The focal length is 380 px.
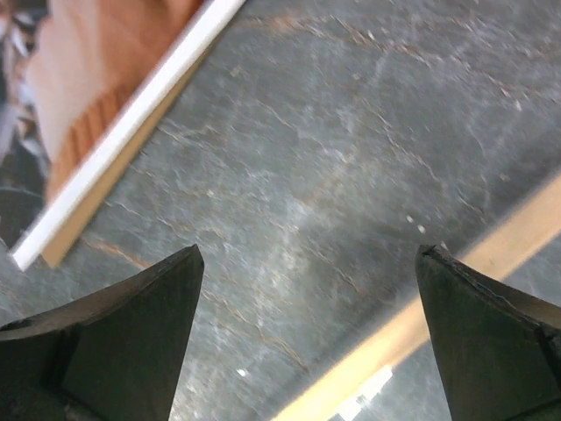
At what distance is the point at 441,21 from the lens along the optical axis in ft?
0.586

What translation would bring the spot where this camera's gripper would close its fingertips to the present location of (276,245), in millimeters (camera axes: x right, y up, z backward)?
(-13, -2, -65)

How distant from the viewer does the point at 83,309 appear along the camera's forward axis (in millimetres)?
90

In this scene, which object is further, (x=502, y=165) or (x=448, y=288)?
(x=502, y=165)

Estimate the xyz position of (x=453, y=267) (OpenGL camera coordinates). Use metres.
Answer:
(0.053, -0.017, -0.111)

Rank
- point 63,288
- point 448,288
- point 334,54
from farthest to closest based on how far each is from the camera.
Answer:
point 63,288, point 334,54, point 448,288

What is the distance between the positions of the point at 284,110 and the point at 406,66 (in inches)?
2.68

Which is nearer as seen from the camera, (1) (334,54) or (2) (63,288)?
(1) (334,54)

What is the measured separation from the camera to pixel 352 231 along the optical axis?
197 millimetres

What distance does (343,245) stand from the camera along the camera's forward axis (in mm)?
199

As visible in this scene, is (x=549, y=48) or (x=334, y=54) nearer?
(x=549, y=48)

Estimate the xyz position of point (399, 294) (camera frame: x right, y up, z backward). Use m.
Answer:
(0.061, -0.043, -0.188)

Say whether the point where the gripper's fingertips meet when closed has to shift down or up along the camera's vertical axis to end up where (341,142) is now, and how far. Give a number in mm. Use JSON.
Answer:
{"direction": "up", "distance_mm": 53}

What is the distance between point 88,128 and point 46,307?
0.132 meters

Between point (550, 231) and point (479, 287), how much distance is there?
80mm

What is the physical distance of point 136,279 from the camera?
0.110m

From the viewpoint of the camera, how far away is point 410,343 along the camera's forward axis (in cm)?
17.6

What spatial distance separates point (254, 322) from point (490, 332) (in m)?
0.154

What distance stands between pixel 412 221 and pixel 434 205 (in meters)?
0.013

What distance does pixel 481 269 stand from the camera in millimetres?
156

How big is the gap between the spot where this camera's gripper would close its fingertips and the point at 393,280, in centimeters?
6.4

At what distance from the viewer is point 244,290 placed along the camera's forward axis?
0.222 m

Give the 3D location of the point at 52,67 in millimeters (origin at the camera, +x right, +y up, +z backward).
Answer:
(-156, 98, -272)

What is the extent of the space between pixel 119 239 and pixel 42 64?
0.136 meters

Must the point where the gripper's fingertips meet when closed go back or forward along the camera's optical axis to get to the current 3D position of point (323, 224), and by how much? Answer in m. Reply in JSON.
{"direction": "forward", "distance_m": 0.055}

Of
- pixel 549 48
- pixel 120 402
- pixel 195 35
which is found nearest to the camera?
pixel 120 402

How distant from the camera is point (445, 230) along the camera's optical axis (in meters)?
0.179
